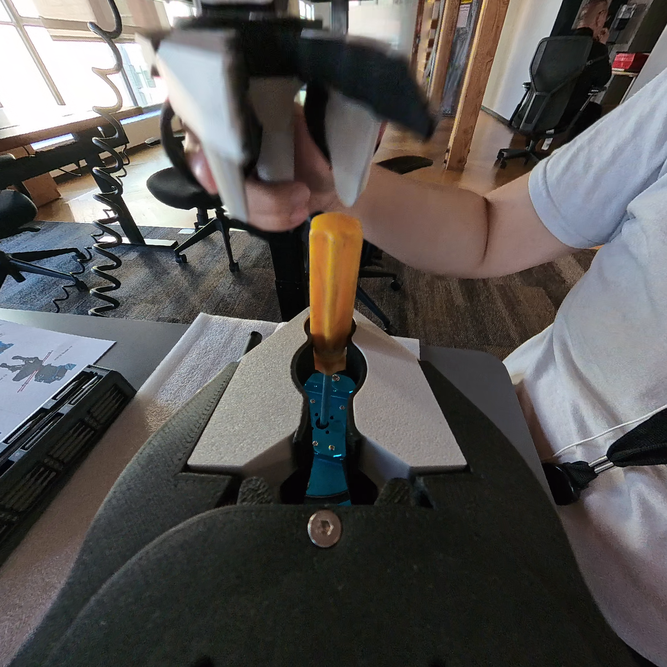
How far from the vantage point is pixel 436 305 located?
4.796ft

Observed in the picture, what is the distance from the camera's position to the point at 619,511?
0.679 feet

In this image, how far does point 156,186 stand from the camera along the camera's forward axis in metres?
1.487

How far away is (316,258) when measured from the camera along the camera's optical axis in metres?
0.085

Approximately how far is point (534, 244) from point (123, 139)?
6.311 feet

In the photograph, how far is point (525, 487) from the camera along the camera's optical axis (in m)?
0.060

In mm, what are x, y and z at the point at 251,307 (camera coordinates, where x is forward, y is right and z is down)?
(1491, -436, -140)

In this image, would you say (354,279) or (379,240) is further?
(379,240)

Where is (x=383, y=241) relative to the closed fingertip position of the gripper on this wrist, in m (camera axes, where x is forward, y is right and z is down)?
(0.124, 0.050, -0.077)

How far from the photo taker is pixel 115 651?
0.125 feet

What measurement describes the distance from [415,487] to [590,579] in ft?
0.891

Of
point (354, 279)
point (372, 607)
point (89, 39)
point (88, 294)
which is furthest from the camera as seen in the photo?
point (89, 39)

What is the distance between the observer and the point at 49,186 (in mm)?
2555

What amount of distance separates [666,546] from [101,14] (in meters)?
5.394

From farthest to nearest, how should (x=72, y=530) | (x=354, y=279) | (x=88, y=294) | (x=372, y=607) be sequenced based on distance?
(x=88, y=294) → (x=72, y=530) → (x=354, y=279) → (x=372, y=607)

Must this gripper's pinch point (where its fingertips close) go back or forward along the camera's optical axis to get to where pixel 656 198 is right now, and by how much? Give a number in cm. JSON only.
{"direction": "forward", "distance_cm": 5.3}

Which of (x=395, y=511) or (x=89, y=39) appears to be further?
(x=89, y=39)

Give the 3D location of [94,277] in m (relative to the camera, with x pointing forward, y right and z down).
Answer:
(1.713, -1.462, -0.343)

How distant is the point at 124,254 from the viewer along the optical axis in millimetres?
1907

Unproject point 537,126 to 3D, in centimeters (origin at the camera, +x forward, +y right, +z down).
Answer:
(285.2, 208.0, -210.8)

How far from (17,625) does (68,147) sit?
1719 millimetres

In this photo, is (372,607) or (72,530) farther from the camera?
(72,530)

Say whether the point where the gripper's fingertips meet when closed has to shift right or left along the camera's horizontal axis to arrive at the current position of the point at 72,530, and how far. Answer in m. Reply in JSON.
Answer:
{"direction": "left", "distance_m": 0.191}

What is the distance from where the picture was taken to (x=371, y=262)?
1758 mm

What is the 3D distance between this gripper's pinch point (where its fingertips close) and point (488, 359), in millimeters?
240

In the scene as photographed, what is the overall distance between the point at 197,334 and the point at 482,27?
139.32 inches

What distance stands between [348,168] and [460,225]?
19.4 cm
